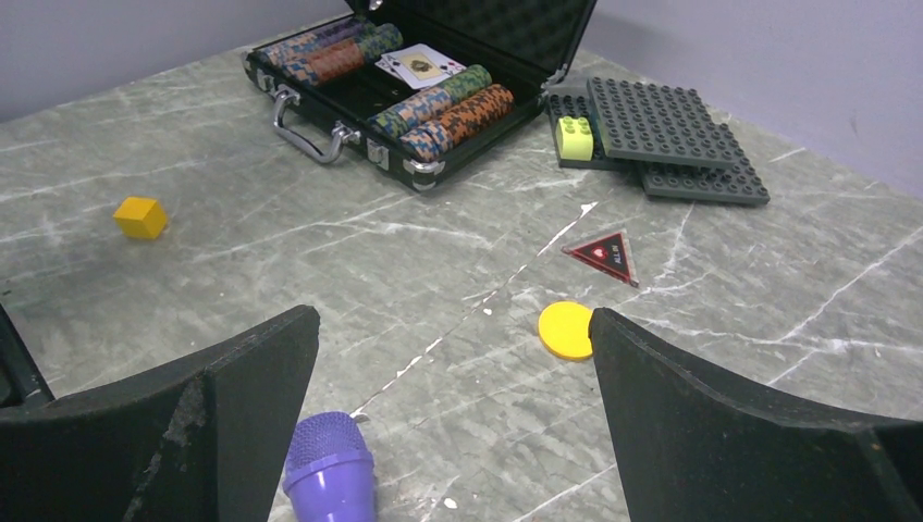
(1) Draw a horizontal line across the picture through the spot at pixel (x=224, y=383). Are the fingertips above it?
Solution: Yes.
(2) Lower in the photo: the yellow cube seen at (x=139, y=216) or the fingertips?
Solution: The fingertips.
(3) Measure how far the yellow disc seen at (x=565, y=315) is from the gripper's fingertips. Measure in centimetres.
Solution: 23.9 cm.
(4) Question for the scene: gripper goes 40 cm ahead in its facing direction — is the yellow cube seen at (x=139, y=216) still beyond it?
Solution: No.
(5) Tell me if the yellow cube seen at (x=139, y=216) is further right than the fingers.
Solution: No.
